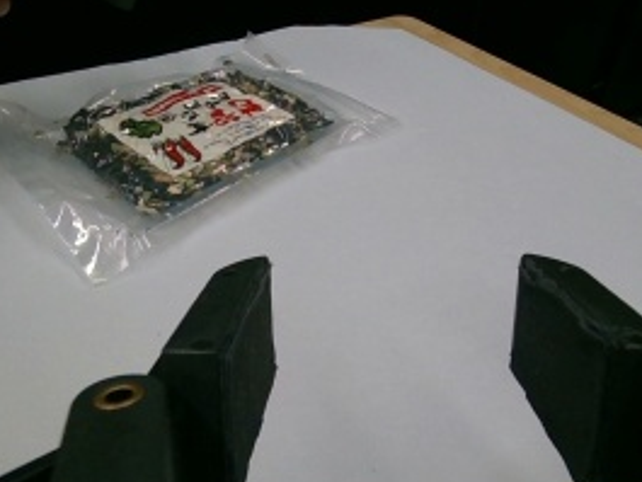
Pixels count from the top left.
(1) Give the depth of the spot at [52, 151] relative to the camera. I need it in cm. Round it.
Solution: 40
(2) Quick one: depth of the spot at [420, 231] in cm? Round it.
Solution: 35
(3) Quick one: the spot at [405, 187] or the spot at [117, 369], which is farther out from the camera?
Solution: spot at [405, 187]
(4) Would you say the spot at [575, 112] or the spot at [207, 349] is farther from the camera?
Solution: spot at [575, 112]
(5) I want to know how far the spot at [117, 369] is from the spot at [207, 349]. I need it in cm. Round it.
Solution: 22
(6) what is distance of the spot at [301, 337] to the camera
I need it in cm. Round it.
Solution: 28
